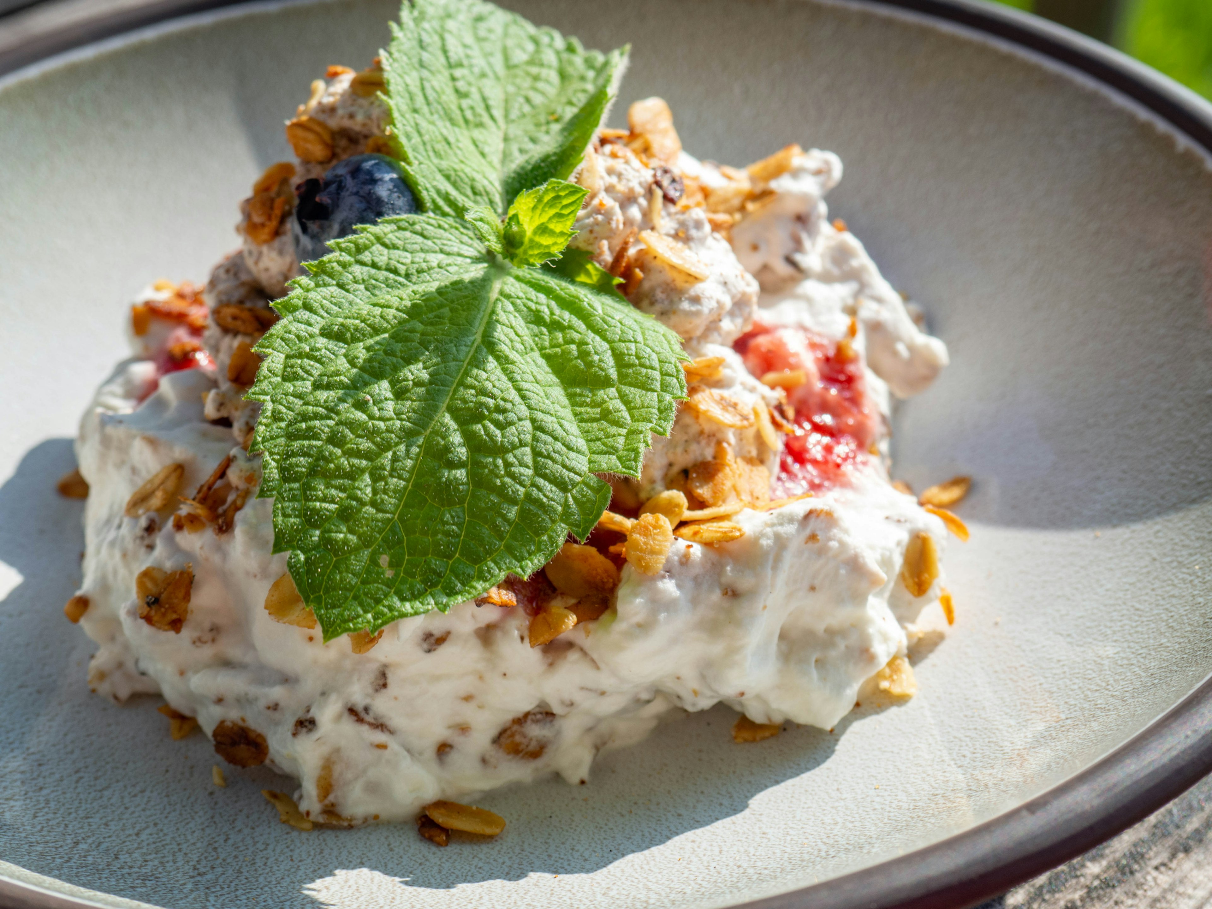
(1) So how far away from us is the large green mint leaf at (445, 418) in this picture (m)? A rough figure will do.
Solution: 0.15 meters.
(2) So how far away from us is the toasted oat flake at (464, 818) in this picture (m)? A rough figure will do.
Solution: 0.17 meters.
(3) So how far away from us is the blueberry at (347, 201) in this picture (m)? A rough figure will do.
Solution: 0.17 meters.
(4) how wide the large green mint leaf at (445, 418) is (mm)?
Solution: 40 millimeters.
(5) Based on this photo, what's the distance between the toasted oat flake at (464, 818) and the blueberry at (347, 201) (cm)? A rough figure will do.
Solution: 7 centimeters.
